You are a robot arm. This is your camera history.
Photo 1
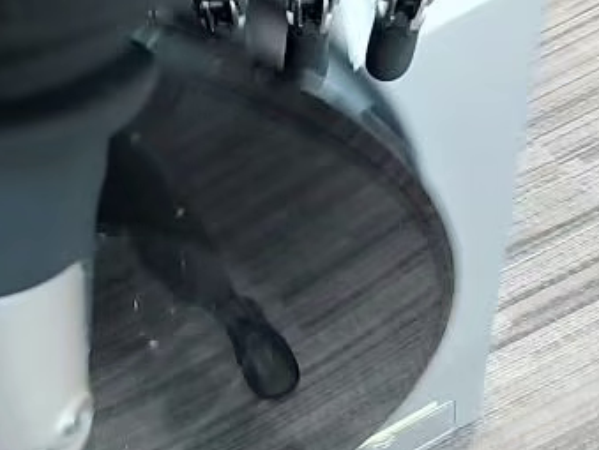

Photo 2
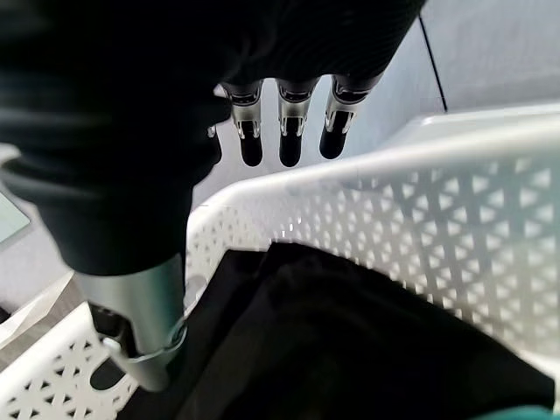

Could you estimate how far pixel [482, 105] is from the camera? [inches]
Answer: 19.2 inches
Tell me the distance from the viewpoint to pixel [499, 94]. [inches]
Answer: 17.9 inches
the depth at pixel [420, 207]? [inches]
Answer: 7.8 inches
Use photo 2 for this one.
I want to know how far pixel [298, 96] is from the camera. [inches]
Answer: 5.7 inches
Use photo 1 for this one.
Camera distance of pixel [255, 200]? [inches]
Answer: 7.2 inches
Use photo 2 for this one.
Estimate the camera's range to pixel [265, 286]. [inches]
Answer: 9.1 inches
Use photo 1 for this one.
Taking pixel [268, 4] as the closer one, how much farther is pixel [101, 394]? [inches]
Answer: 2.0 inches
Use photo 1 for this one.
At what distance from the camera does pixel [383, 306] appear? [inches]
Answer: 9.8 inches
